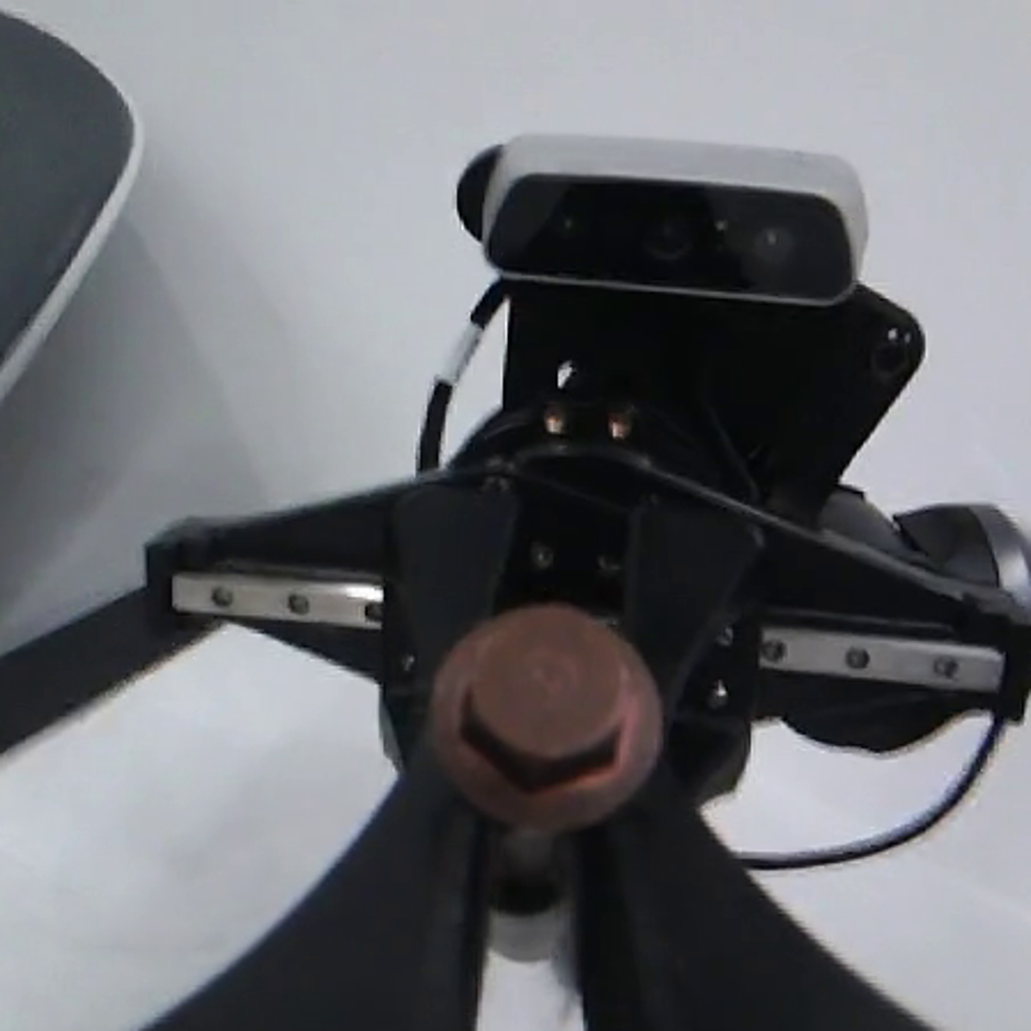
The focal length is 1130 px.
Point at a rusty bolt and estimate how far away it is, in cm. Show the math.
Position in the image: (540, 715)
Endpoints: (464, 637), (628, 801)
Size in pixels = √((628 − 464)² + (801 − 637)²) = 232 px
Actual size ≈ 1.9 cm
Distance = focal length × actual size / size in pixels = 1130 × 1.9 / 232 = 9.3 cm
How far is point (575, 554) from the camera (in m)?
0.21
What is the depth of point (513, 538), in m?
0.19
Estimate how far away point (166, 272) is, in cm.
73.3
